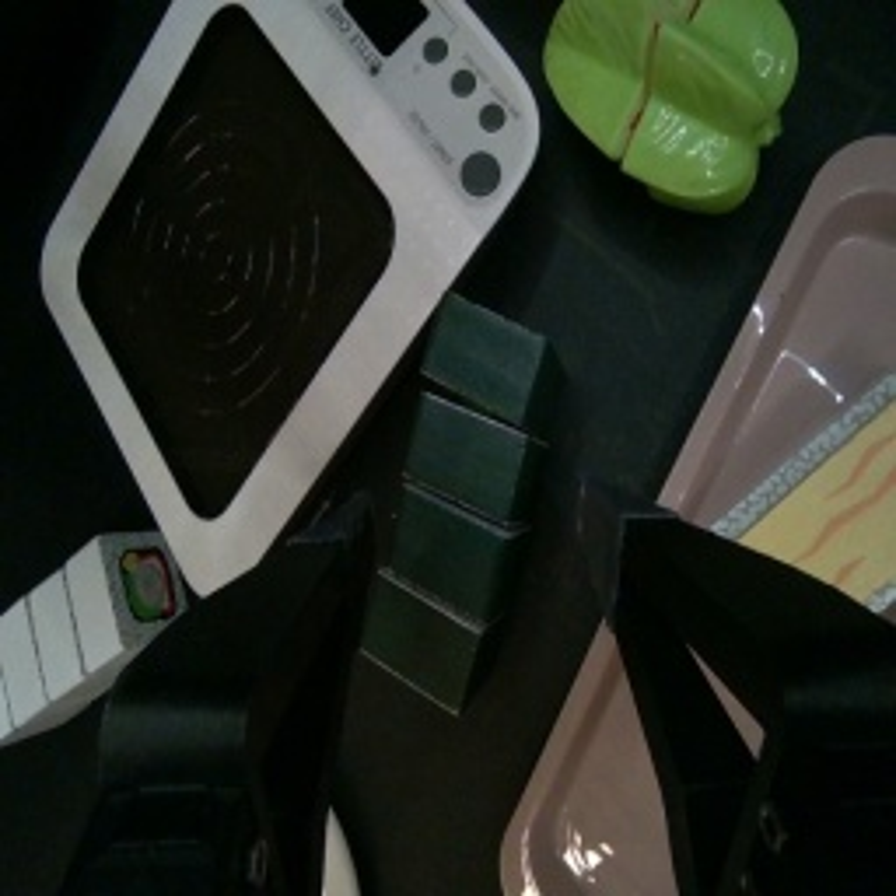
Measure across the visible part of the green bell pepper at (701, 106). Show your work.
Real span ~ 6.2 cm
Endpoints: (561, 106), (782, 106)
Apparent span = 782 - 561 = 221 px
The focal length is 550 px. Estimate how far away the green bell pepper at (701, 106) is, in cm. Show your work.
Depth = focal length * real span / apparent span = 550 * 6.2 / 221 = 15.4 cm
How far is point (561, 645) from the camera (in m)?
0.197
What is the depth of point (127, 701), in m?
0.073
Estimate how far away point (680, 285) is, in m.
0.187
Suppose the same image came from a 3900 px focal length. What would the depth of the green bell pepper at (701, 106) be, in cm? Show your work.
Depth = focal length * real span / apparent span = 3900 * 6.2 / 221 = 109.4 cm
